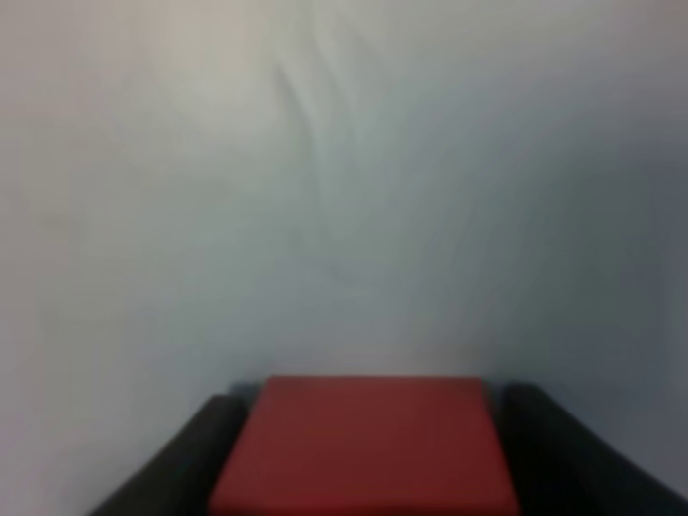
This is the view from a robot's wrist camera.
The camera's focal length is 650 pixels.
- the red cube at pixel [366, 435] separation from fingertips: 1.5 cm
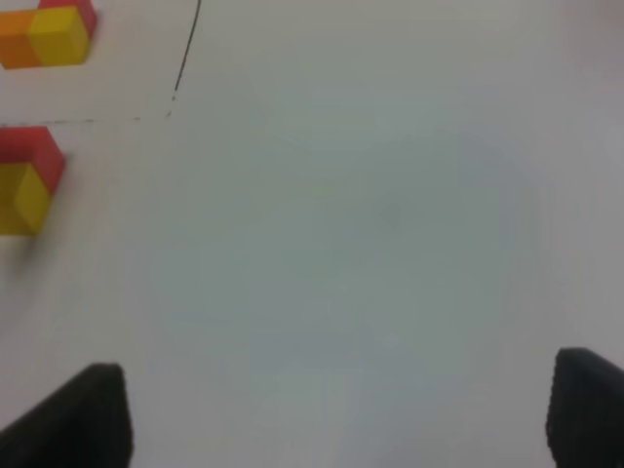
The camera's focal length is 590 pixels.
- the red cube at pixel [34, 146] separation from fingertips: 40.2 cm
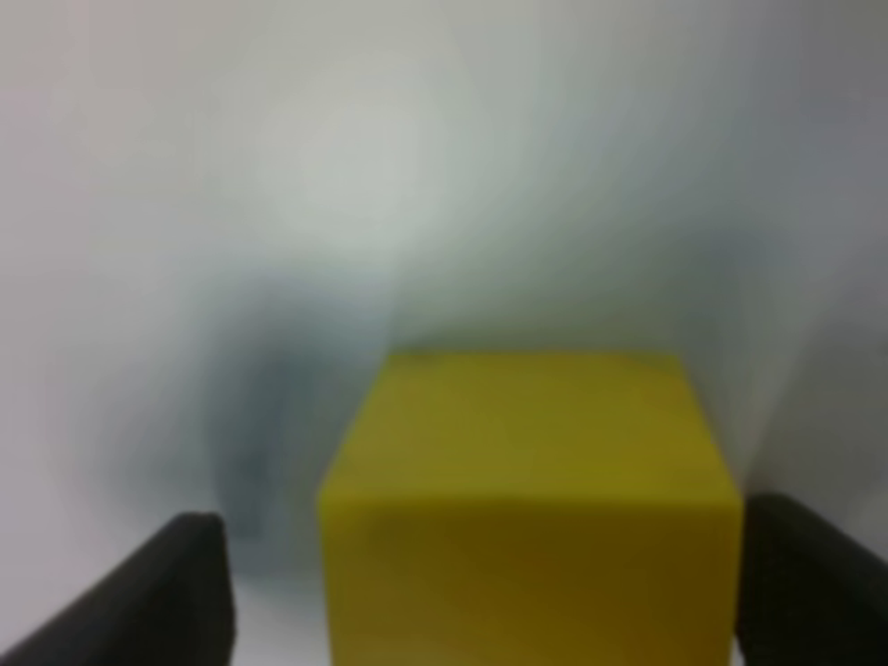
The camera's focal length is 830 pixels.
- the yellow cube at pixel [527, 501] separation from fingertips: 3.6 cm
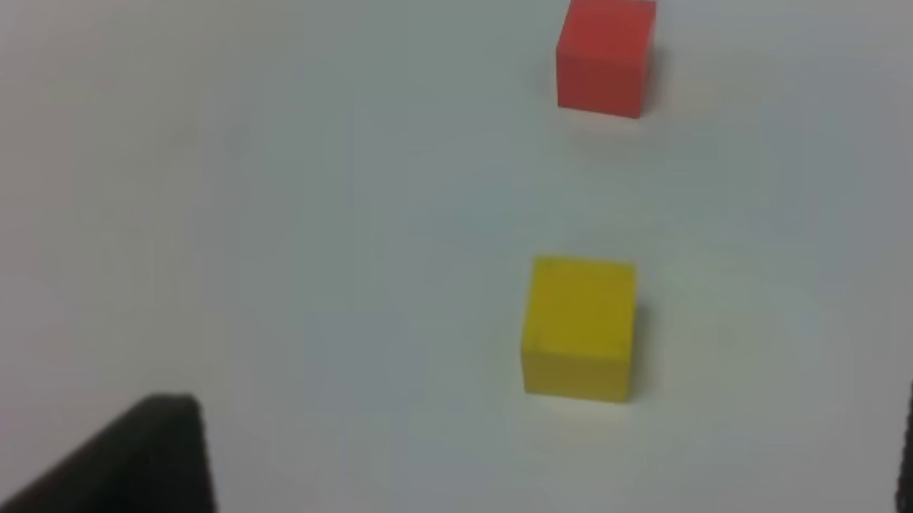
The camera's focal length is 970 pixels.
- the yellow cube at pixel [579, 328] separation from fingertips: 22.6 cm
